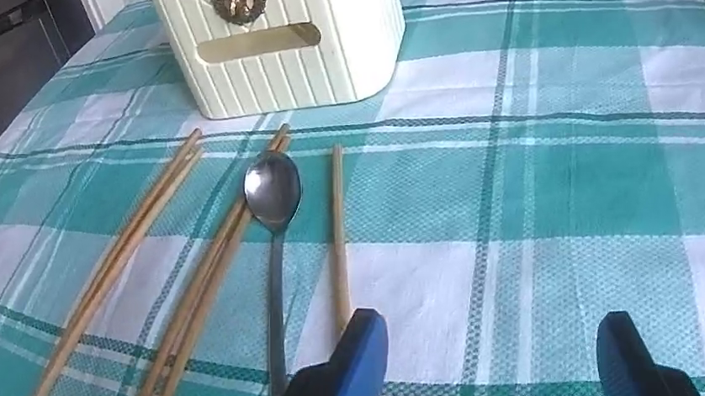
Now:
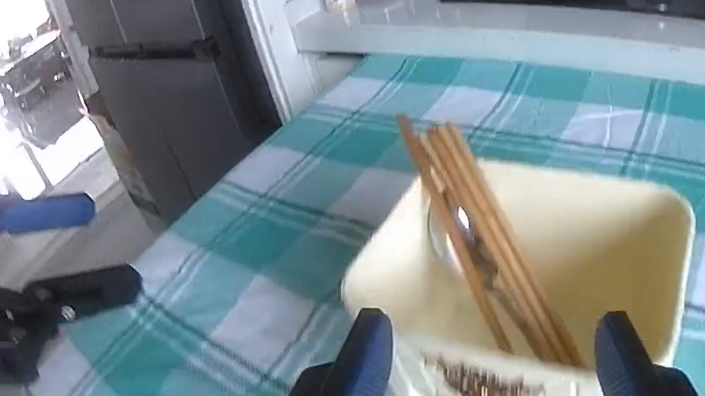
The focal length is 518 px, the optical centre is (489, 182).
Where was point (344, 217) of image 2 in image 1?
[156, 45]
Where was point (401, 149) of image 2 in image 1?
hidden
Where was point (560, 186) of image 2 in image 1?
out of view
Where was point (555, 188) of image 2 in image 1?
out of view
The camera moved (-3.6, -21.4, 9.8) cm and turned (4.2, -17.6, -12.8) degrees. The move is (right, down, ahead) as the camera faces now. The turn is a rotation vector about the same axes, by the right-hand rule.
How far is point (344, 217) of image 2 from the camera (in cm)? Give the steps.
Match in image 1: (156, 45)
Lens distortion: too large to triangulate
Depth by eye ≈ 48.7 cm
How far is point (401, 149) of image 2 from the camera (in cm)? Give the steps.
Match in image 1: hidden, so can't triangulate
Depth by eye ≈ 56.9 cm
